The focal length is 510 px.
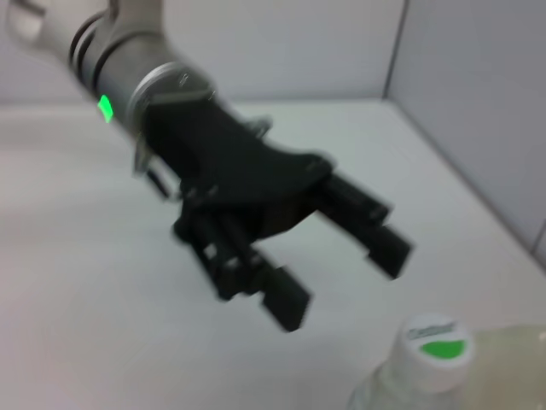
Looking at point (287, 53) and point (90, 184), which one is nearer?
point (90, 184)

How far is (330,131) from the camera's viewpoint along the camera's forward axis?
726mm

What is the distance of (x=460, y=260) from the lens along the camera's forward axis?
1.742ft

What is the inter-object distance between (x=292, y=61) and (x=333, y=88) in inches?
3.49

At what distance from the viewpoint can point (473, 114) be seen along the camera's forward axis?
2.147ft

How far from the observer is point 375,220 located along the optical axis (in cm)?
26.8

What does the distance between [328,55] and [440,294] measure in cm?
44.1

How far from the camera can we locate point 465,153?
67.5 centimetres

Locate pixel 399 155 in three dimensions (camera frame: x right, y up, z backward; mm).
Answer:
(161, 68, -689)

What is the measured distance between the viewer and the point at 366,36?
30.95 inches

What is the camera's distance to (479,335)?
1.275ft

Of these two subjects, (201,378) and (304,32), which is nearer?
(201,378)

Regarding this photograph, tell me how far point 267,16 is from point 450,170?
329mm

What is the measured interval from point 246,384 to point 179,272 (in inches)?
5.24

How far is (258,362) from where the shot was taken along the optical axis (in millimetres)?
409

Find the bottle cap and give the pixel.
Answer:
(435, 342)

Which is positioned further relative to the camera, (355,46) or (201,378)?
(355,46)

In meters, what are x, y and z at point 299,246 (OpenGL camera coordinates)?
(0.021, -0.041, -0.525)
